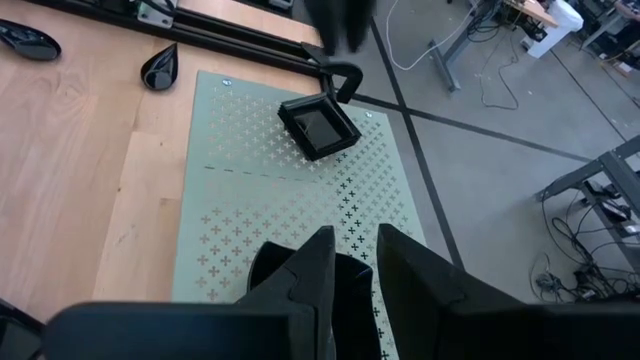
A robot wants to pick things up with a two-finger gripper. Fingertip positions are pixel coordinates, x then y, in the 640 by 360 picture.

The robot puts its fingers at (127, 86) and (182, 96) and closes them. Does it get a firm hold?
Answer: No

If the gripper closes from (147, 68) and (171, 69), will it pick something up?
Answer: No

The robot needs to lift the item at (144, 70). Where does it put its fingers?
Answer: [[135, 60], [186, 73]]

